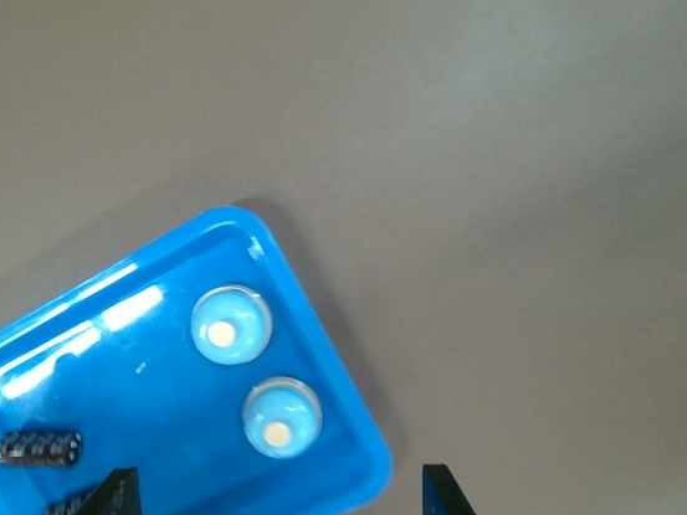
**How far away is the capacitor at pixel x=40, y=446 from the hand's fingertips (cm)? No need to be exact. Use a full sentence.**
The capacitor at pixel x=40, y=446 lies roughly 33 centimetres from the fingertips.

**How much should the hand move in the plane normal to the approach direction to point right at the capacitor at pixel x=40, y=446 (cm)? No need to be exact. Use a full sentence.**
The sideways and vertical offset from the gripper's axis to the capacitor at pixel x=40, y=446 is 22 centimetres to the left and 9 centimetres down.

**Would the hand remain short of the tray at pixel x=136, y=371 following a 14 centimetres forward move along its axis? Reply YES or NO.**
YES.

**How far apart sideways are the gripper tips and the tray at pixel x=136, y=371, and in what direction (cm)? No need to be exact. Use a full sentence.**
Lining my fingers up with the tray at pixel x=136, y=371 takes a sideways move of 14 centimetres to the left.

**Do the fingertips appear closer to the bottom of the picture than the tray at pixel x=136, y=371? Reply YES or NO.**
YES.

